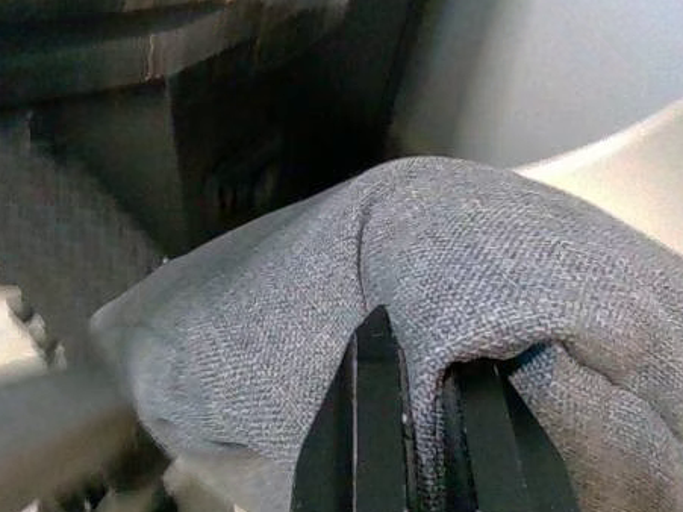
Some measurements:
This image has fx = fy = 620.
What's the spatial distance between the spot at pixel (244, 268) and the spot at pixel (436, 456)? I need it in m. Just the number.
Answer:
0.078
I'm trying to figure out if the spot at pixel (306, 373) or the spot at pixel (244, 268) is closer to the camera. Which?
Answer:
spot at pixel (306, 373)
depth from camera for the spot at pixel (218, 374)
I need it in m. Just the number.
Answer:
0.130
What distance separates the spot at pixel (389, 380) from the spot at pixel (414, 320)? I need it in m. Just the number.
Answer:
0.013
